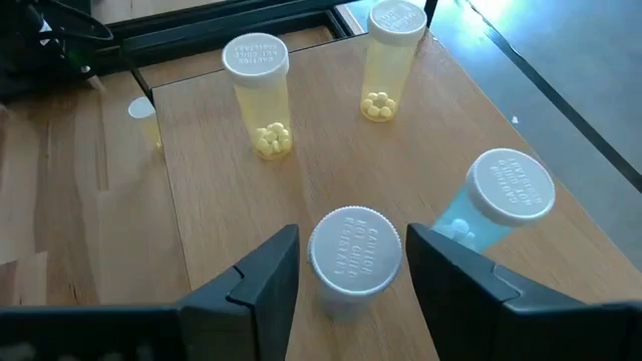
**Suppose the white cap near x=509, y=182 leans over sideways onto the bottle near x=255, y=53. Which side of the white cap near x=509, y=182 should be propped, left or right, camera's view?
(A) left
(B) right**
A

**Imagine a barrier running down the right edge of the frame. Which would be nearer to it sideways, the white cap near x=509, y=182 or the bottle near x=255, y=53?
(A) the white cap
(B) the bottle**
A

